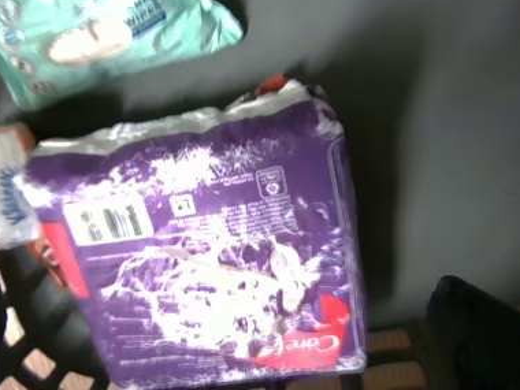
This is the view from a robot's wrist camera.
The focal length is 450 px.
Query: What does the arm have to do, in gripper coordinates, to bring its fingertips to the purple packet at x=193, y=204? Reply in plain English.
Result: Shift 0.7cm left, 2.2cm down and 7.0cm forward.
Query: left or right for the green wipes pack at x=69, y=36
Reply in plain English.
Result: Left.
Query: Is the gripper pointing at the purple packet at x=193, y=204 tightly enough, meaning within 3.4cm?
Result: Yes.
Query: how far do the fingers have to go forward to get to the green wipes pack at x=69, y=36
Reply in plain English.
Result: Something like 13.4cm.
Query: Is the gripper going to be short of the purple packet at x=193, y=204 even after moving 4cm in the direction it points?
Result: Yes.
